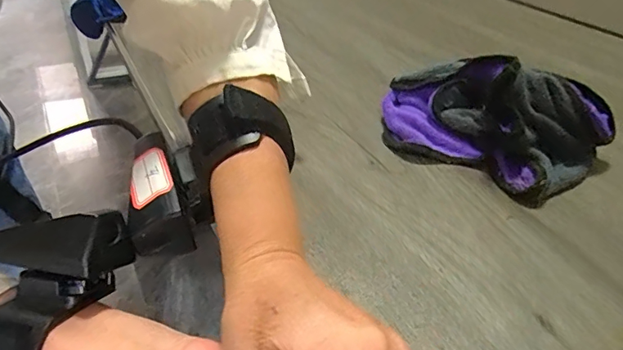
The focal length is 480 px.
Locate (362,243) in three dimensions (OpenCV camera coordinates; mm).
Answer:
(30, 40, 281)

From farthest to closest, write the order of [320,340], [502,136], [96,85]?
[96,85], [502,136], [320,340]

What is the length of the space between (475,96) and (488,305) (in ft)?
0.566

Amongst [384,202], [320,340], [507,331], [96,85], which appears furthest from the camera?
[96,85]

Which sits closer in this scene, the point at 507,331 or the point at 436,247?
the point at 507,331

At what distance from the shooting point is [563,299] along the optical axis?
0.251 m

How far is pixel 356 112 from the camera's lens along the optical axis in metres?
0.424

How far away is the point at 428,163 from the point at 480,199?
0.157 ft

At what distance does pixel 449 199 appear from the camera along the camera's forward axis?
12.61 inches

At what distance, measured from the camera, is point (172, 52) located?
0.249m

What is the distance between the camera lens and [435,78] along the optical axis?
1.267 feet

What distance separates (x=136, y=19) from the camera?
249mm

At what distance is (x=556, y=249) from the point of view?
0.936 feet

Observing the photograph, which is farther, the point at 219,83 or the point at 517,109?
the point at 517,109

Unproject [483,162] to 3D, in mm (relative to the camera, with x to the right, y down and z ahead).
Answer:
(123, -9, 350)

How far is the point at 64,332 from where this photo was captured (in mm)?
209

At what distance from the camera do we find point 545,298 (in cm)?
25.1

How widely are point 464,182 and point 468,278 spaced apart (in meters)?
0.094

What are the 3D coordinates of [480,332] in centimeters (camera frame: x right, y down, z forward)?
(8.1, 7.6, 23.1)

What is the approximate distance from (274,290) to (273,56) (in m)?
0.145

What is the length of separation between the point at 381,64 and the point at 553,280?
31.3cm

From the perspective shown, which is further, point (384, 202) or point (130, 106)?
point (130, 106)

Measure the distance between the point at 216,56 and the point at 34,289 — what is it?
0.145 m
